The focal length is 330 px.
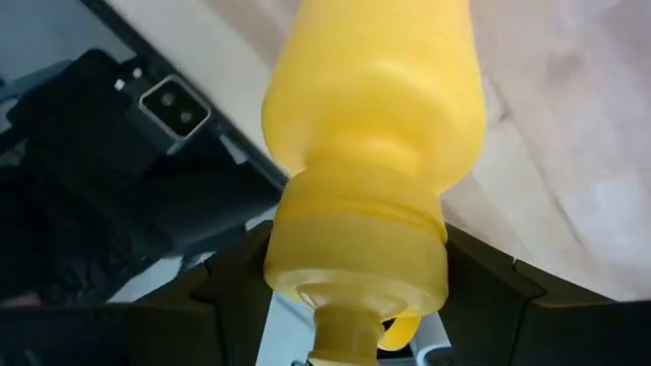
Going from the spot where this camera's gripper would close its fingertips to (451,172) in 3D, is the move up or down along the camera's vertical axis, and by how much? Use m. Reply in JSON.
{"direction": "up", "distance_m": 0.021}

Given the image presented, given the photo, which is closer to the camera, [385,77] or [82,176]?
[385,77]

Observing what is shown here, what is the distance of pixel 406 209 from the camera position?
0.256ft

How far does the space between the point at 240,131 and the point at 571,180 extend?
264 mm

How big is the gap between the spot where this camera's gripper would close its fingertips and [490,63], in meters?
0.161

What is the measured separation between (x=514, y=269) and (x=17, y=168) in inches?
36.81

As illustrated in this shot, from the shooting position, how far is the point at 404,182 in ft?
0.266

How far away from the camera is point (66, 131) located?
0.653m

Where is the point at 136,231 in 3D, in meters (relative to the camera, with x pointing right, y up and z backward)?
(-0.388, -0.105, -0.682)

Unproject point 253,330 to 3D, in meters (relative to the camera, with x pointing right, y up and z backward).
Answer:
(-0.017, -0.037, -0.081)

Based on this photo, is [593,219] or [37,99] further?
[37,99]

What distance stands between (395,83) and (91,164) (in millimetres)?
755

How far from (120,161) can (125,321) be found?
2.439ft

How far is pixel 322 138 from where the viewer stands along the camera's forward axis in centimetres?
9.5

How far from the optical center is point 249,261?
7.7 centimetres

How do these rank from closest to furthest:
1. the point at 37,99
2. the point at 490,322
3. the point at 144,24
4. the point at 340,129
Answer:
the point at 490,322, the point at 340,129, the point at 144,24, the point at 37,99

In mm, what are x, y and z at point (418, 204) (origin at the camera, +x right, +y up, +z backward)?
(23, -6, -80)

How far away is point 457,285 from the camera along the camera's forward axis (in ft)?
0.266

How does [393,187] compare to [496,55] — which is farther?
[496,55]

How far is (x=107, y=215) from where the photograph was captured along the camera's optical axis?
2.172ft

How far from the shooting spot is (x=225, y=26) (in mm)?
236

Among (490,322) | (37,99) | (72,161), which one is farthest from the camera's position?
(37,99)

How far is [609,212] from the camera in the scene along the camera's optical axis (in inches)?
9.73

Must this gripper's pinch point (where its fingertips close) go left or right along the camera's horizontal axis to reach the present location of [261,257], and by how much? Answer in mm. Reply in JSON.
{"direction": "left", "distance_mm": 27}

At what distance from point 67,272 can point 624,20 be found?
81.3cm

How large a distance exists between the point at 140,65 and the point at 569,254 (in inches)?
15.47

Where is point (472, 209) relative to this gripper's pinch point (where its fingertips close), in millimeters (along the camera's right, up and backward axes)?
(115, -7, -173)
